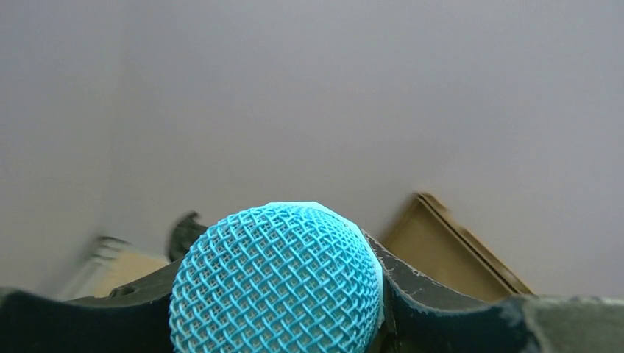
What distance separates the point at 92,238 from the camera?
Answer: 27.7 inches
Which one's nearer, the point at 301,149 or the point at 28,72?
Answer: the point at 28,72
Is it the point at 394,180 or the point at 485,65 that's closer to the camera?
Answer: the point at 485,65
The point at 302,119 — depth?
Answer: 22.9 inches
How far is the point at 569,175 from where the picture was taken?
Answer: 24.9 inches
